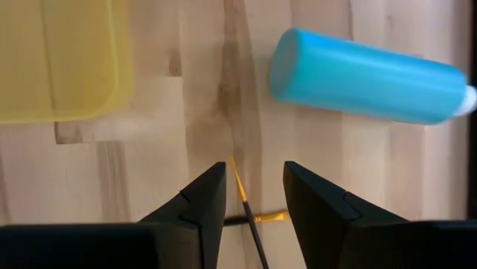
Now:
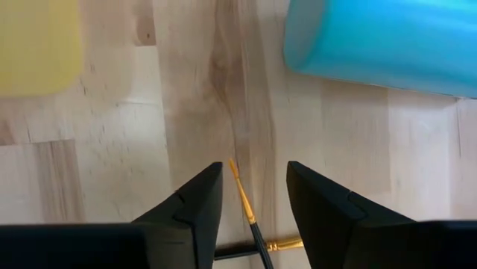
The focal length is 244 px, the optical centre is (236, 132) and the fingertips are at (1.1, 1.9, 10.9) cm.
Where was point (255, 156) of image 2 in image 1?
[247, 154]
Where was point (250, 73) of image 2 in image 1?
[245, 97]
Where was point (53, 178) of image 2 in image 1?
[108, 166]
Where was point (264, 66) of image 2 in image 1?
[256, 93]
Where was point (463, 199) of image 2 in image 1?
[395, 188]
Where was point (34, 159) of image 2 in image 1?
[96, 153]
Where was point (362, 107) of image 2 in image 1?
[324, 124]
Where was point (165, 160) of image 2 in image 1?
[185, 156]
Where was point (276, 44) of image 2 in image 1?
[265, 77]
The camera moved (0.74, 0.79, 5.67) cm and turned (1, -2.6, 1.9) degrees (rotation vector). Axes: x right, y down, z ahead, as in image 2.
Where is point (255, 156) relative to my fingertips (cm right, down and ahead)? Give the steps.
Match in image 1: (247, 154)
Lens distortion: small
Corrected for the turn = (247, 154) rotated by (-1, 2.6, -1.9) degrees = (259, 158)
Disparity in x = 259 − 255 = 4 px, too small to triangulate
Estimated depth ≈ 13.4 cm
Right of the camera = (x − centre x) × depth / focal length = (255 − 236) × 13.4 / 244 = 1.0 cm
Down from the camera = (y − centre y) × depth / focal length = (156 − 132) × 13.4 / 244 = 1.3 cm
From the fingertips = (right, down, depth) − fingertips = (1.0, 1.3, 13.4) − (1.1, 1.9, 10.9) = (-0.1, -0.6, 2.5) cm
Would the fingertips close on that exact spot? no
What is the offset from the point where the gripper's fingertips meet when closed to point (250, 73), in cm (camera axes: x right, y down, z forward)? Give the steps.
Match in image 1: (245, 97)
Lens distortion: small
Corrected for the turn = (245, 97) rotated by (-1, 2.6, -1.9) degrees = (255, 101)
Disparity in y = 101 − 73 = 28 px
Pixels from centre = 101 − 132 = -31 px
Depth = (focal length × move down − pixels from centre × move ahead) / disparity = (244 × 0.79 − (-31) × 5.67) / 28 = (192.76 − (-175.77)) / 28 = 368.53 / 28 = 13.2 cm
Right of the camera = (x − centre x) × depth / focal length = (250 − 236) × 13.2 / 244 = 0.8 cm
Down from the camera = (y − centre y) × depth / focal length = (73 − 132) × 13.2 / 244 = -3.2 cm
From the fingertips = (right, down, depth) − fingertips = (0.8, -3.2, 13.2) − (1.1, 1.9, 10.9) = (-0.3, -5.1, 2.3) cm
Would the fingertips close on that exact spot? no
